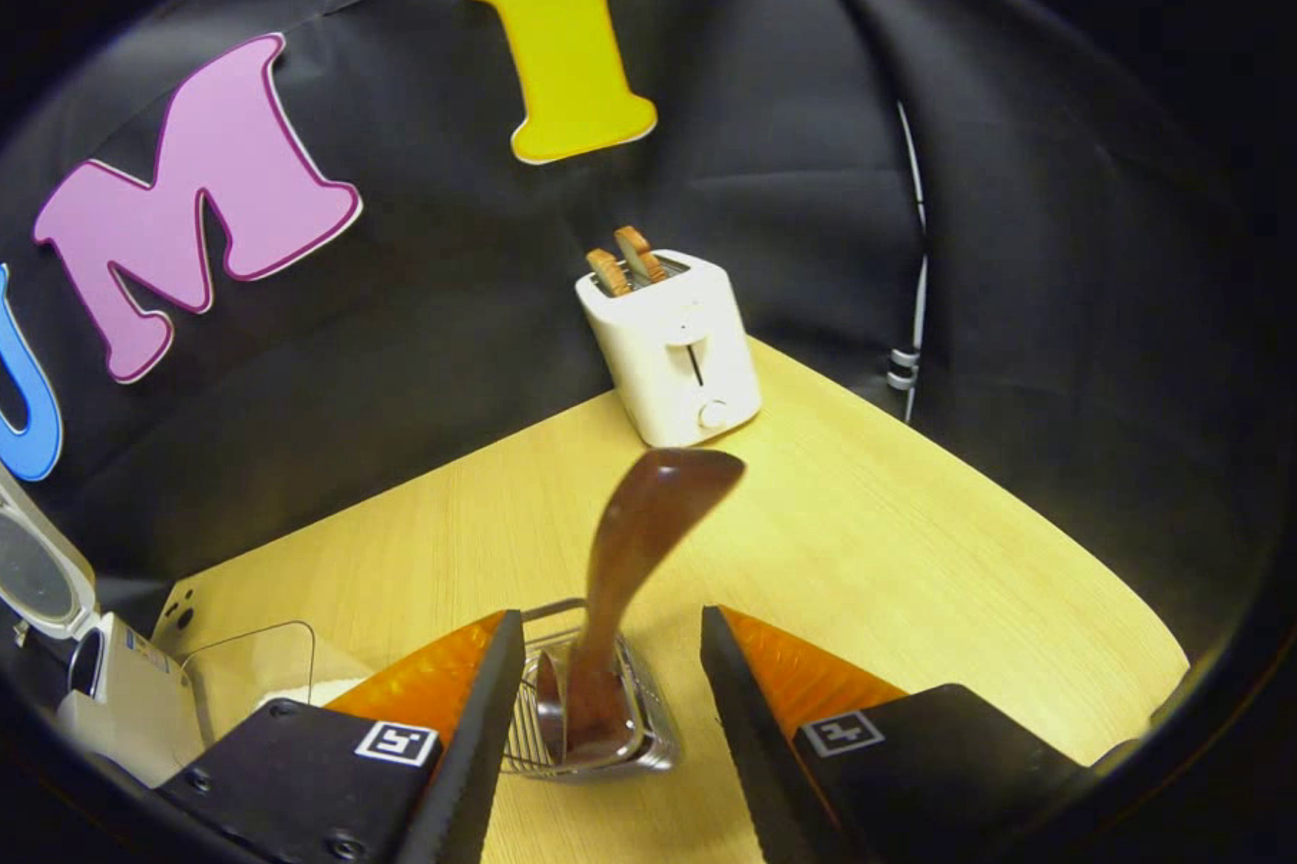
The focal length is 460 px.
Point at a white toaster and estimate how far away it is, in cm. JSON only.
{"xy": [675, 344], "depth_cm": 34.0}
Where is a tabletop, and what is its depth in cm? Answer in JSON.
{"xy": [962, 581], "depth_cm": 19.9}
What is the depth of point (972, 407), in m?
0.430
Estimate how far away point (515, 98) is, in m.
0.324
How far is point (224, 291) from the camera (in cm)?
32.3
